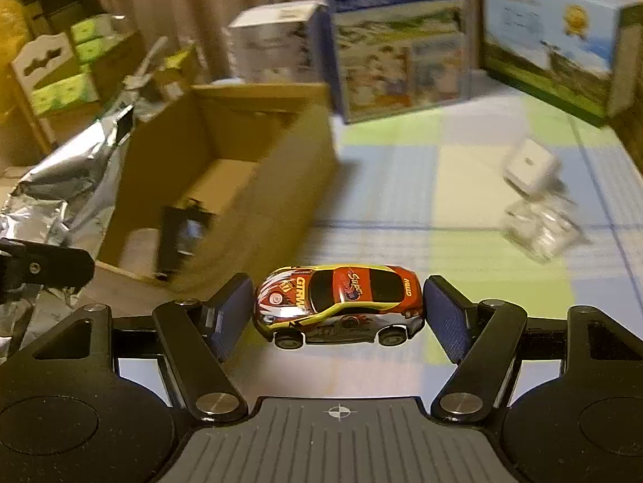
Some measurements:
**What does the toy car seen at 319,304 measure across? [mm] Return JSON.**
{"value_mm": 26}

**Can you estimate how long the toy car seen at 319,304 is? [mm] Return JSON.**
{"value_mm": 54}

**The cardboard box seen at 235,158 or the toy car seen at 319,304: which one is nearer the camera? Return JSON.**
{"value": "toy car"}

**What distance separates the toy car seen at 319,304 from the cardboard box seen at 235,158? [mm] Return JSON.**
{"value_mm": 528}

